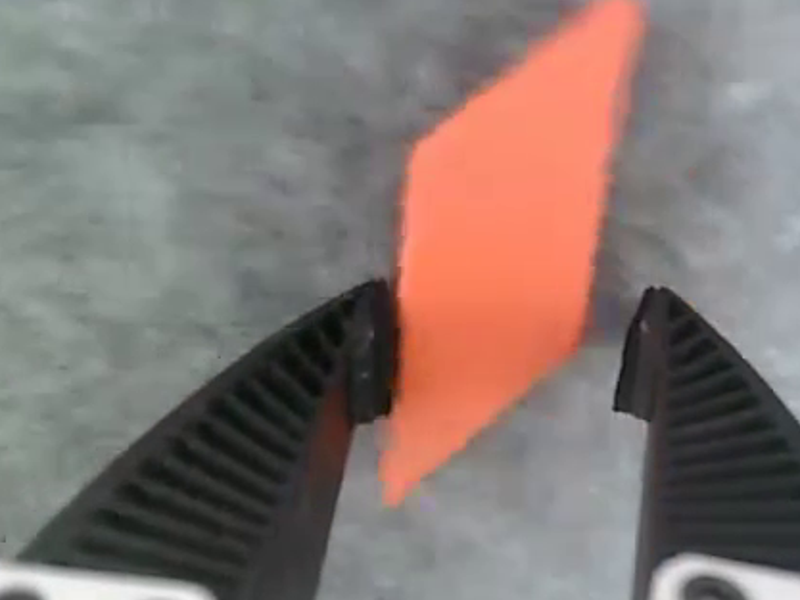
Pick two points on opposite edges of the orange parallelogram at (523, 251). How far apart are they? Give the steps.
Real span ≈ 2.5 cm
Endpoints: (402, 227), (594, 265)
Span in the image = √((594 - 402)² + (265 - 227)²) = 196 px
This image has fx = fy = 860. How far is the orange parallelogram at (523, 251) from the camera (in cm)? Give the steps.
Distance from the camera = focal length · real span / span in the image = 860 · 2.5 / 196 = 11.0 cm
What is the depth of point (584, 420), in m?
0.125
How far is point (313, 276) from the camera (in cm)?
11.8
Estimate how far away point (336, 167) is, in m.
0.116
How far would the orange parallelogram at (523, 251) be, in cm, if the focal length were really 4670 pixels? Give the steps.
Distance from the camera = focal length · real span / span in the image = 4670 · 2.5 / 196 = 59.6 cm
